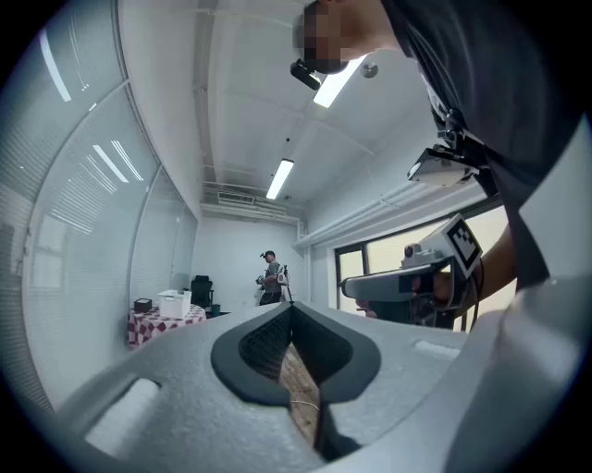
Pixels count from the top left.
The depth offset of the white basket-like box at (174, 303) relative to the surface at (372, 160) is -1.26 m.
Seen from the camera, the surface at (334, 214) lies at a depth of 3.11 m.
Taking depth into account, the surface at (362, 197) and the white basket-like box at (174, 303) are 3.06 m apart.
